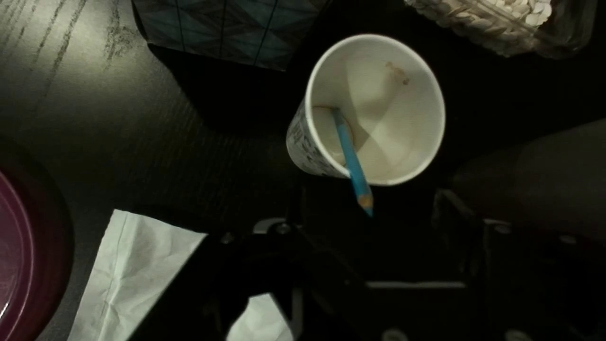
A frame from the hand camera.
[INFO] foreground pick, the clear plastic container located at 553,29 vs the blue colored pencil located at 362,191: The blue colored pencil.
